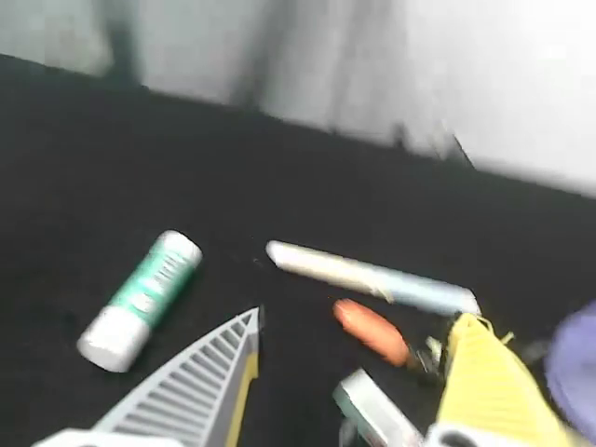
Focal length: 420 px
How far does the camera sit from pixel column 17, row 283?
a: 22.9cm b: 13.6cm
a
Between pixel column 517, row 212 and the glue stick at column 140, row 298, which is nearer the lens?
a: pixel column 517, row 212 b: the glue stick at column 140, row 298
b
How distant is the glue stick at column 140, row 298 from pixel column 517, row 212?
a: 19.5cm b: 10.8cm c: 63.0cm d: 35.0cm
d
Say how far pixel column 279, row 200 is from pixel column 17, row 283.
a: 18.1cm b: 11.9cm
a
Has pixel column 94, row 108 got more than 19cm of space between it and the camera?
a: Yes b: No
a
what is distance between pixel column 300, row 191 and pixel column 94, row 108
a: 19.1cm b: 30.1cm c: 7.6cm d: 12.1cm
a
